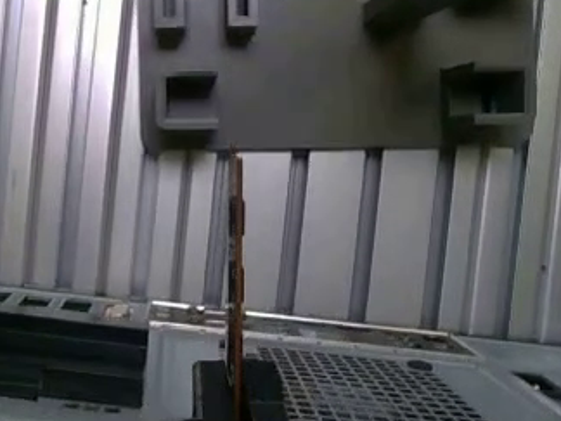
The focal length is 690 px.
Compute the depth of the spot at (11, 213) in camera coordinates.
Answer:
around 34.2 cm
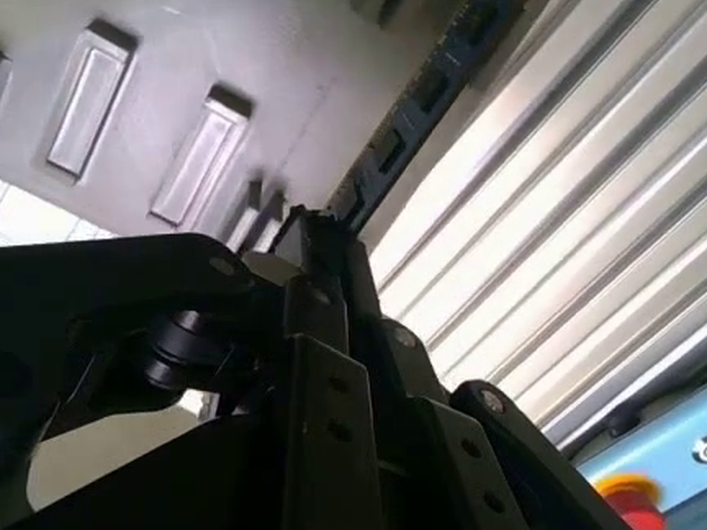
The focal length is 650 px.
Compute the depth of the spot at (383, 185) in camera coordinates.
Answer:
around 15.1 cm
